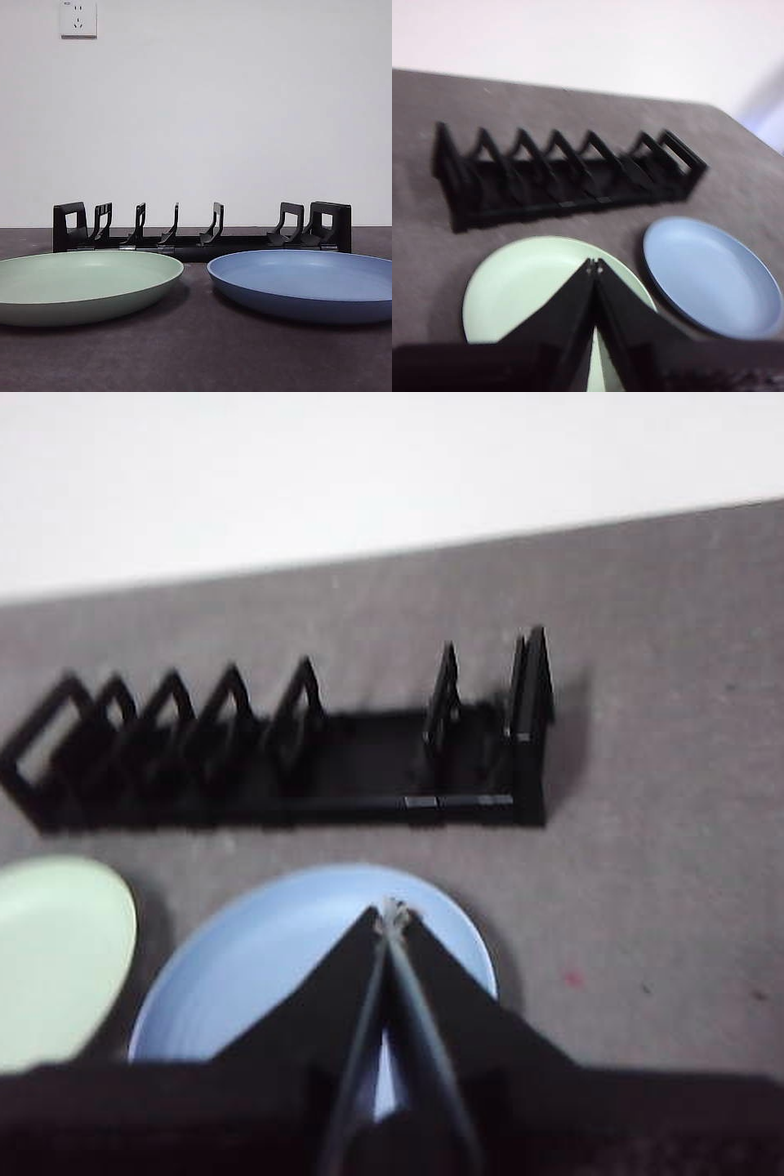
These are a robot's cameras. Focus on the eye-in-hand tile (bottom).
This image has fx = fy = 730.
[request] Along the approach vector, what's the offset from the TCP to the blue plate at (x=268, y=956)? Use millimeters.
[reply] About 273 millimeters.
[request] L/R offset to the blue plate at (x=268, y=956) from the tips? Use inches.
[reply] 3.1 inches left, approximately.
